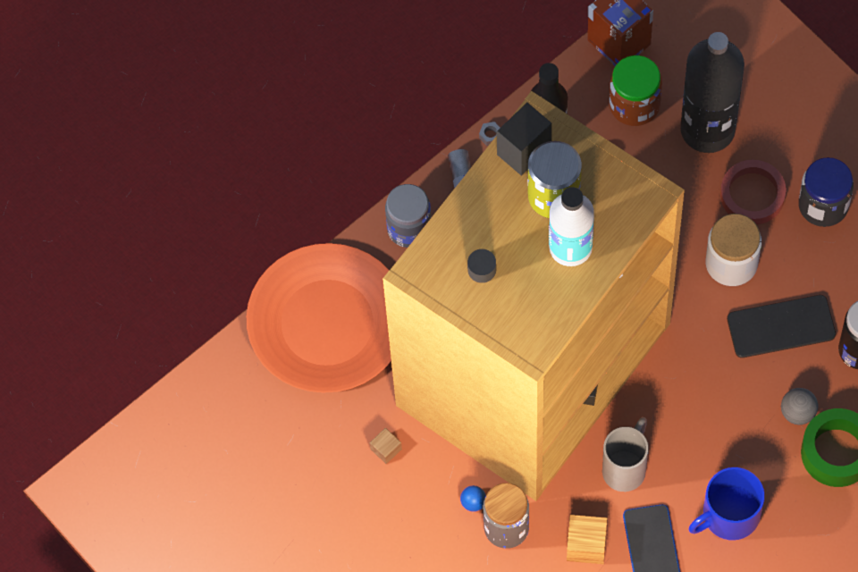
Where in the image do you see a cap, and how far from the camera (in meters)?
(482, 265), 4.770 meters

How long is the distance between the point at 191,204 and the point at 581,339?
1.38 m

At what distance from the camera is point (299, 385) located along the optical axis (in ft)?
17.28

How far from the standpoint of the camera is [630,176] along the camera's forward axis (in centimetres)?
484.7

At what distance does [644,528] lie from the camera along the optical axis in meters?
5.18

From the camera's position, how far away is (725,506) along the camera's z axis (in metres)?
5.20

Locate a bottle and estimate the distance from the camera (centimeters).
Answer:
[711,94], 522.4 centimeters

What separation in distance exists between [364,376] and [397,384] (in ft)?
0.35

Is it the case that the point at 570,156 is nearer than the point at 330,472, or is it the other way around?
the point at 570,156

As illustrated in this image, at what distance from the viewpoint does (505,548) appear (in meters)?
5.18

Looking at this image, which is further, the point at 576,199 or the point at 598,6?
the point at 598,6

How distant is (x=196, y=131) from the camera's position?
618.5 cm

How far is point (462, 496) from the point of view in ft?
17.01

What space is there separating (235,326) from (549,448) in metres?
0.53

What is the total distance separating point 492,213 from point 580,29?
1.47 metres

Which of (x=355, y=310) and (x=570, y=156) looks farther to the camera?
(x=355, y=310)

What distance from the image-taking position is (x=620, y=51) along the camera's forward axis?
213.23 inches

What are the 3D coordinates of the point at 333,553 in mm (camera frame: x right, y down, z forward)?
(-144, 406, 5188)

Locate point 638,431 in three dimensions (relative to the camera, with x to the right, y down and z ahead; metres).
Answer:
(0.315, 0.218, 5.138)
